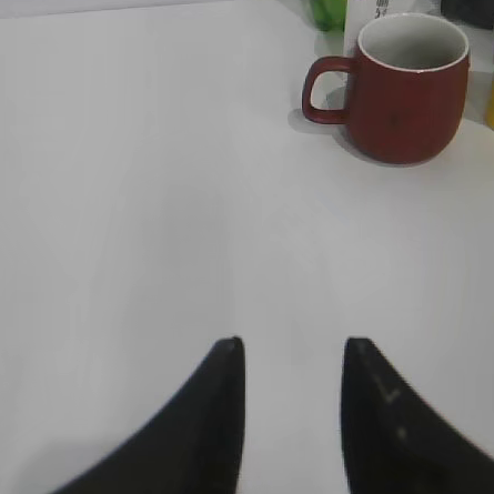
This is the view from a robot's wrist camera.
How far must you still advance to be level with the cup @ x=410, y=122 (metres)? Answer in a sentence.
The fingertips would come level with the cup @ x=410, y=122 after a forward move of 0.276 m.
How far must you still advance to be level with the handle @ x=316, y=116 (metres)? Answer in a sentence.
The fingertips would come level with the handle @ x=316, y=116 after a forward move of 0.332 m.
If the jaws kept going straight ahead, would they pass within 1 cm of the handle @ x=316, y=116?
nope
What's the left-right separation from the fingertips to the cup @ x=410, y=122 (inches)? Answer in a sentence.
I need to move sideways to line up with the cup @ x=410, y=122, and the move is 3.3 in right.
